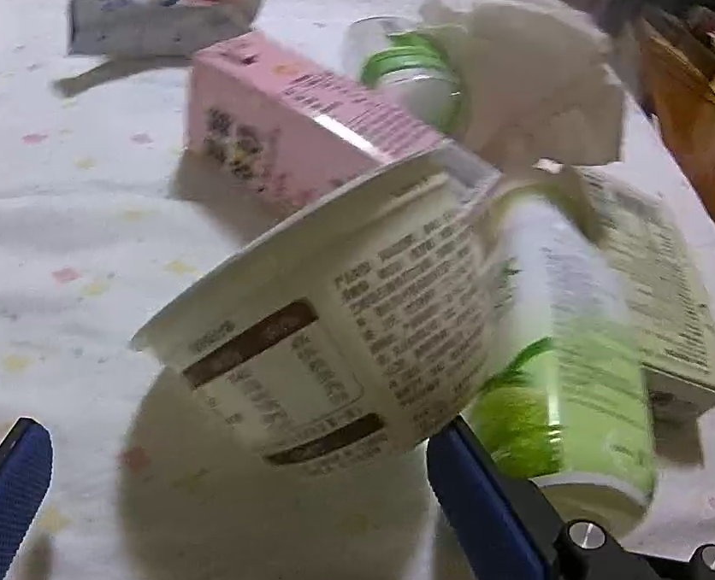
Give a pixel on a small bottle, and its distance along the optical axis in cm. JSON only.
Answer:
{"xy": [410, 69], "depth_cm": 23.1}

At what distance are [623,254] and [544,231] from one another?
0.062m

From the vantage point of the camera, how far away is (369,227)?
3.53 inches

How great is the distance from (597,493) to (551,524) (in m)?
0.041

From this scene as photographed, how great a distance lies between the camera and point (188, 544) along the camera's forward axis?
12.4cm

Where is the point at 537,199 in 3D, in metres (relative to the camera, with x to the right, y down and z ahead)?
(0.073, -0.035, 0.199)

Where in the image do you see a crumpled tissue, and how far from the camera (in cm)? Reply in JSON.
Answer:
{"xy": [538, 69], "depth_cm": 20.9}

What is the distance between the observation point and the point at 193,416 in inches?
5.82

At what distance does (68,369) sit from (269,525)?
77 millimetres

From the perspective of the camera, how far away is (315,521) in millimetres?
140

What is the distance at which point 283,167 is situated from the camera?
0.192 metres

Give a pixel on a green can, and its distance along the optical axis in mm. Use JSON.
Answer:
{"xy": [581, 402], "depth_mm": 125}

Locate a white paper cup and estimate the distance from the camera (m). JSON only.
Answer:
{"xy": [324, 342], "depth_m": 0.093}

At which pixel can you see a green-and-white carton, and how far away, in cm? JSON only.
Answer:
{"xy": [658, 291], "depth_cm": 20.4}

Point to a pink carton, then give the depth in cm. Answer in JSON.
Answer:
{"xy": [290, 120], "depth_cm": 17.9}

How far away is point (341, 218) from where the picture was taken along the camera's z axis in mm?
87

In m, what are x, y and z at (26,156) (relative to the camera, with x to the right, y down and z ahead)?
(-0.141, -0.060, 0.191)

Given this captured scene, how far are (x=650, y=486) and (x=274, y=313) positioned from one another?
0.352ft

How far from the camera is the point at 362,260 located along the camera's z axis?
0.090 metres

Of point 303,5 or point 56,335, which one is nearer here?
point 56,335

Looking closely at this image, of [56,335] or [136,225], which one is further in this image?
[136,225]

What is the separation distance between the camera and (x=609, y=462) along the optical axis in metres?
0.115

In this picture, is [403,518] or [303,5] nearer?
[403,518]
